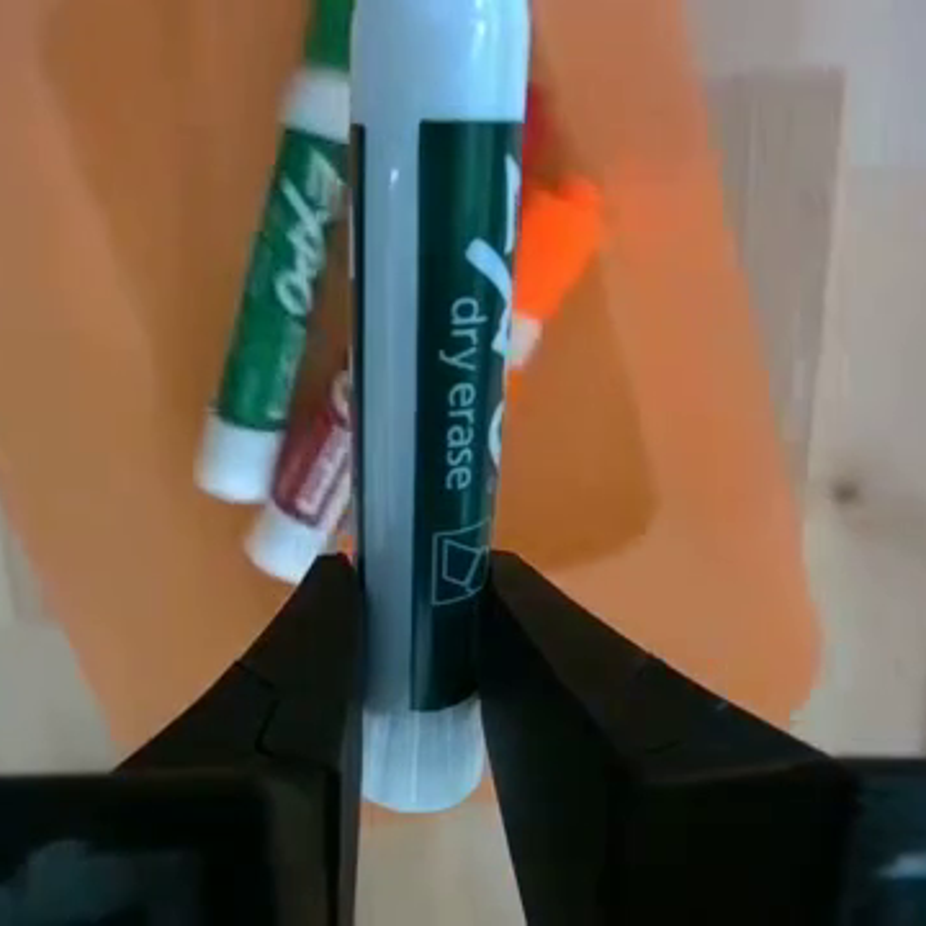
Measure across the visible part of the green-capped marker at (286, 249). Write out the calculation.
Actual span: about 1.6 cm
Edges: (256, 242), (326, 259)
Apparent span = sqrt((326 - 256)^2 + (259 - 242)^2) = 72 px
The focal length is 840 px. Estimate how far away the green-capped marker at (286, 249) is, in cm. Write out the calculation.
Distance = focal length * actual span / apparent span = 840 * 1.6 / 72 = 18.7 cm
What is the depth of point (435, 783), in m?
0.10
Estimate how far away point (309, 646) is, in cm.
7.8
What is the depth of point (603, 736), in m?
0.07
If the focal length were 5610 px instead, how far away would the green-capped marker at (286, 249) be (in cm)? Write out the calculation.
Distance = focal length * actual span / apparent span = 5610 * 1.6 / 72 = 124.7 cm
